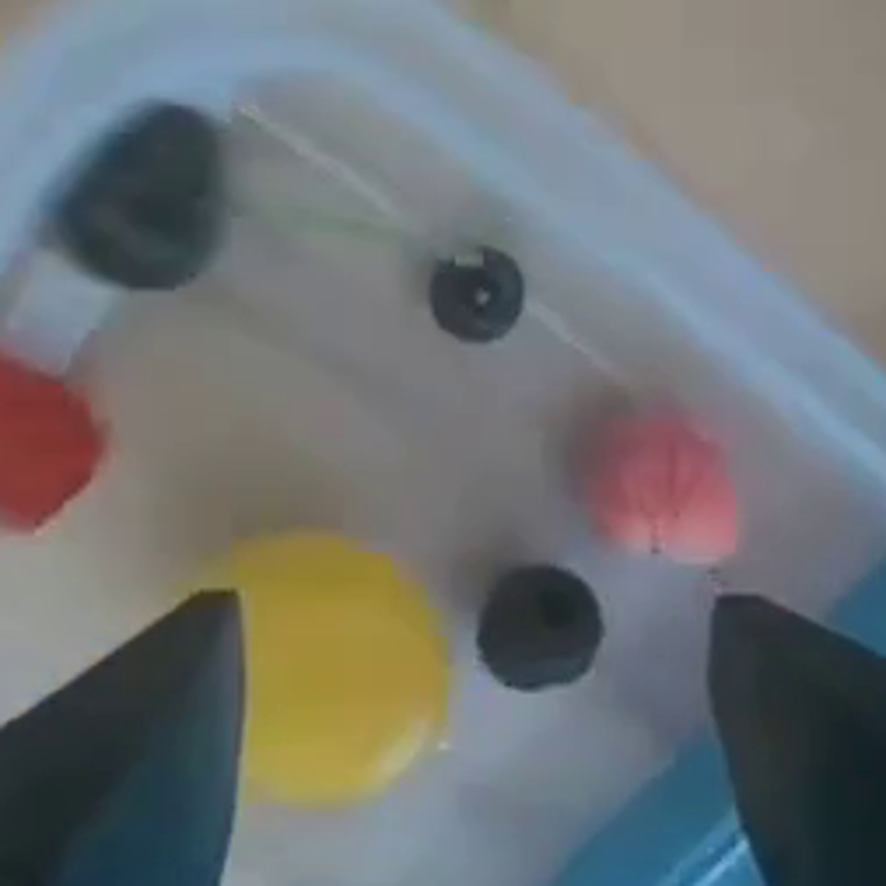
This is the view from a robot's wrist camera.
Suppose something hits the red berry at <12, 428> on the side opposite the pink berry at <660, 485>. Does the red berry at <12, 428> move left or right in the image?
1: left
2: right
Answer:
2
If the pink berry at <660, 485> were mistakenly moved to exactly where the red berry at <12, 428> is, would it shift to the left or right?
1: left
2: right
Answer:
1
